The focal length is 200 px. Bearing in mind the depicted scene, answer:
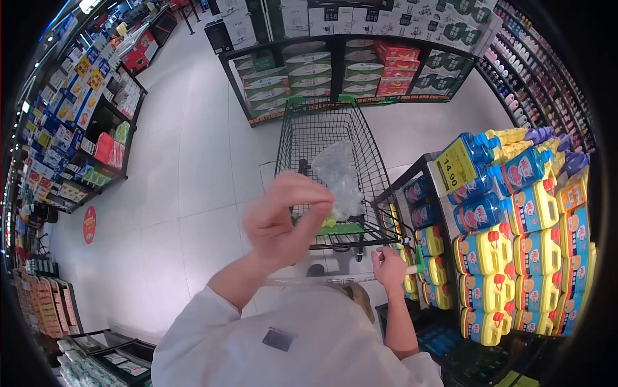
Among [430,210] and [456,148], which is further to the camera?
[430,210]

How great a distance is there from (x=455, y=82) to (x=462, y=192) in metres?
1.98

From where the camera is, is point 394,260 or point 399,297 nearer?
point 399,297

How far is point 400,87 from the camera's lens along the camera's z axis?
1537mm

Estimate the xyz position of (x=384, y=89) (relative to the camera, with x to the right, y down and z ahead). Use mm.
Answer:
(787, -1027, 1546)

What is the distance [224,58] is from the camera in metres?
0.97

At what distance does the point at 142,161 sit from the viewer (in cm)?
188.6

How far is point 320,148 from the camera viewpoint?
1.16 m

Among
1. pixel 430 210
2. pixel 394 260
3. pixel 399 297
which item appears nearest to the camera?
pixel 399 297

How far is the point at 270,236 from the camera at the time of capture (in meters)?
0.19

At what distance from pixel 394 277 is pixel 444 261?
48.5 centimetres

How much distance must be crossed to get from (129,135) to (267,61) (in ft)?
7.59

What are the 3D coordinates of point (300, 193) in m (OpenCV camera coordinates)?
(0.000, -0.004, 0.176)

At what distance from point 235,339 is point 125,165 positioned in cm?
289.0

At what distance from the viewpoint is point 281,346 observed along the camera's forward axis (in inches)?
7.87

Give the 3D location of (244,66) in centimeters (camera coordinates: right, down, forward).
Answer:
(-55.1, -127.3, 154.6)

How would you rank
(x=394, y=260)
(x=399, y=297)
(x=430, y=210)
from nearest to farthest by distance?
(x=399, y=297) < (x=394, y=260) < (x=430, y=210)

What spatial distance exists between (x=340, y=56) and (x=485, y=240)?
148.2 centimetres

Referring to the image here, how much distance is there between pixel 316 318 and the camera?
0.30m

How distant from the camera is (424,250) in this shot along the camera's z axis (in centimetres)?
83.0

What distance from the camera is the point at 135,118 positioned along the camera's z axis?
2.01 meters

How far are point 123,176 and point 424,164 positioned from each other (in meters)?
3.10

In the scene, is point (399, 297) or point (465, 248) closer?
point (399, 297)
